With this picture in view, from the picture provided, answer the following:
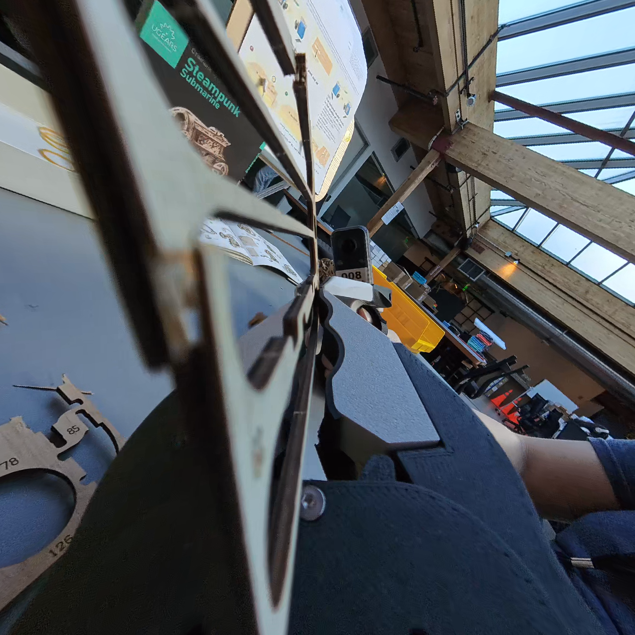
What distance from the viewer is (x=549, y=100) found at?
4.483 metres

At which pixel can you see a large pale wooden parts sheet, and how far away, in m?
(220, 309), 0.040 m

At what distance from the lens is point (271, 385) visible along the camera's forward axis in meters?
0.060

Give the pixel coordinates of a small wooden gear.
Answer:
(324, 268)

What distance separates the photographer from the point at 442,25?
120.22 inches

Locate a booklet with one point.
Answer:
(247, 244)

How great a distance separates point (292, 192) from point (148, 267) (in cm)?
434.1

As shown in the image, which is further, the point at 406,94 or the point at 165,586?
the point at 406,94

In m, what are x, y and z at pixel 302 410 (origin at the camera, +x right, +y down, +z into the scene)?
(-0.004, 0.027, 0.077)

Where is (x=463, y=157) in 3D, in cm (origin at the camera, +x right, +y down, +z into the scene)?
(241.9, -264.3, 440.4)

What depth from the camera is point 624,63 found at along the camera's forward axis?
3.550 m

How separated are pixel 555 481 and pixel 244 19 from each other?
2.561 feet

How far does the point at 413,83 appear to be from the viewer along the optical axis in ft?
14.803

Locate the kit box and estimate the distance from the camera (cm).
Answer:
(206, 113), 38.0 cm

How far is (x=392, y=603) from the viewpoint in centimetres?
3.9

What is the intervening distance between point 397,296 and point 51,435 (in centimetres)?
67.2

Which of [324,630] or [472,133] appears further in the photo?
[472,133]

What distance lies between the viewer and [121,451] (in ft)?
0.208

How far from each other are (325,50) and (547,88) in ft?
20.203

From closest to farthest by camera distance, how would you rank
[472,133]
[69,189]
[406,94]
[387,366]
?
[387,366]
[69,189]
[472,133]
[406,94]

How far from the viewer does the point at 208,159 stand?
1.394 feet
